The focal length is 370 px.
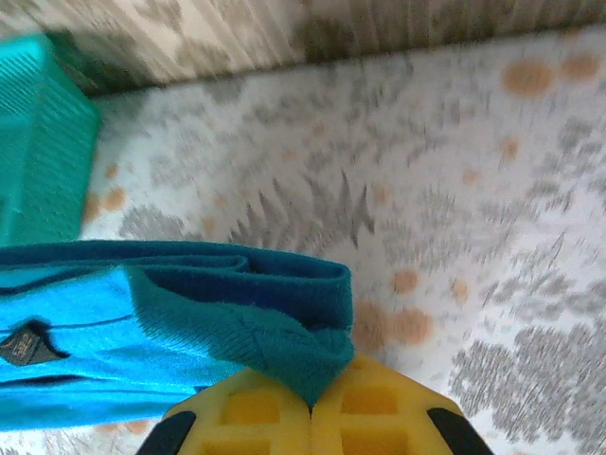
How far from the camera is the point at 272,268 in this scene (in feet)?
0.301

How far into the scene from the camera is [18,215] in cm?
35.8

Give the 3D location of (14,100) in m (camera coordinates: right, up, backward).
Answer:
(-0.385, 0.168, -0.484)

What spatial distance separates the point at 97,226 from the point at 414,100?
0.391m

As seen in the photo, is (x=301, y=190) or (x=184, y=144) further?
(x=184, y=144)

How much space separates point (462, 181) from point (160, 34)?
1.108ft

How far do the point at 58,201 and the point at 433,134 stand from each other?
1.340 ft

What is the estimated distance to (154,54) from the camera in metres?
0.415

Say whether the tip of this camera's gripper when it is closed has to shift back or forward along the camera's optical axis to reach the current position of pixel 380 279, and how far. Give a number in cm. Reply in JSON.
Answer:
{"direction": "forward", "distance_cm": 23.7}

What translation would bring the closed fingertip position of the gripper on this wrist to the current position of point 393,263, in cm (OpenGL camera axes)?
(7.7, 0.4, -23.6)

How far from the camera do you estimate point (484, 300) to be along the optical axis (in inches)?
11.81

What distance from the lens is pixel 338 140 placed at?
0.372m

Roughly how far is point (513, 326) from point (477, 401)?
0.213ft

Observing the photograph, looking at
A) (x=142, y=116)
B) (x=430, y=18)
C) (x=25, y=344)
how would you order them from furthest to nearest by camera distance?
1. (x=142, y=116)
2. (x=430, y=18)
3. (x=25, y=344)

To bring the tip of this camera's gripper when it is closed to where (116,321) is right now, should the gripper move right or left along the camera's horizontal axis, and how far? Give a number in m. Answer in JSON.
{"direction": "left", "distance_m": 0.047}

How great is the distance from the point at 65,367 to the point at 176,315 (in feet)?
0.168

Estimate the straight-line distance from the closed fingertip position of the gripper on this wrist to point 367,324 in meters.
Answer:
0.243

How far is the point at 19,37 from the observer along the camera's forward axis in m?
0.404

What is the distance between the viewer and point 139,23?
1.213 ft

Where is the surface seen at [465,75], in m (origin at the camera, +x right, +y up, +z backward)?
(0.150, 0.142, -0.344)

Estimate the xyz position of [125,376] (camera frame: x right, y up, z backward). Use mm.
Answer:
(-48, -40, -98)

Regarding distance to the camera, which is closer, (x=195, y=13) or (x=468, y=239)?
(x=468, y=239)

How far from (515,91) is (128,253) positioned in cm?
35.4

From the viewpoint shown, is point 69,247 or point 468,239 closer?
point 69,247

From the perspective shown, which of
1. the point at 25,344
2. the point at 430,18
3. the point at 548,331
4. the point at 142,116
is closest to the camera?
the point at 25,344

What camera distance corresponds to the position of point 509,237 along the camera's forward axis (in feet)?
0.996

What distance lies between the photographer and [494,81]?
13.16 inches
